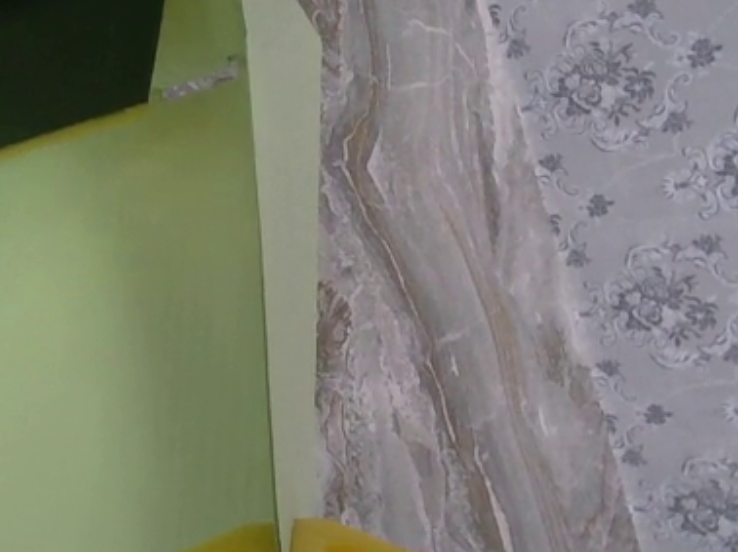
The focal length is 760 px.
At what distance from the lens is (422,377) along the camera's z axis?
0.31m

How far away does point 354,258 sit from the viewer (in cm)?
28.6

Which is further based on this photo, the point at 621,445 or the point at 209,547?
the point at 621,445

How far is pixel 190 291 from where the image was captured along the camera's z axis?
14.3 centimetres

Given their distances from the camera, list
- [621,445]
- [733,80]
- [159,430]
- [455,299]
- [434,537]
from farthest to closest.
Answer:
[621,445]
[733,80]
[455,299]
[434,537]
[159,430]

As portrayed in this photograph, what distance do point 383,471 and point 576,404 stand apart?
0.15 meters

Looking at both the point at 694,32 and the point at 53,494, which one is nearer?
the point at 53,494

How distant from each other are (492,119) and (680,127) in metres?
0.09

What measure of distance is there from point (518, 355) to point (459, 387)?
4.8cm

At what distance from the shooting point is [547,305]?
38.7cm

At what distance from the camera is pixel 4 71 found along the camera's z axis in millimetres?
92

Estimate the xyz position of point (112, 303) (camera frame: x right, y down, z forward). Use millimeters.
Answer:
(-51, 5, 147)

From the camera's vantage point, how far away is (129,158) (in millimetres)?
150

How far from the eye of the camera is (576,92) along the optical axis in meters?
0.40

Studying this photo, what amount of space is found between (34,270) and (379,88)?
7.45 inches

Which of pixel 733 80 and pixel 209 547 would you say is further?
pixel 733 80

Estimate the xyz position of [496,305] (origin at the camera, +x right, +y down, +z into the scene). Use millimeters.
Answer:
(56, 13, 353)

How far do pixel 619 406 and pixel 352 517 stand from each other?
0.22m

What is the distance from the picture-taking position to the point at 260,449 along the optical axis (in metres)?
0.13

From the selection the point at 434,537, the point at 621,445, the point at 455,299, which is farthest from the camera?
the point at 621,445

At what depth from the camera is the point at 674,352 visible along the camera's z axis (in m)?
0.41

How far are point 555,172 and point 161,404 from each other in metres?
0.32

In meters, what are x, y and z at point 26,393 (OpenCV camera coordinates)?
(-0.072, 0.025, 0.153)
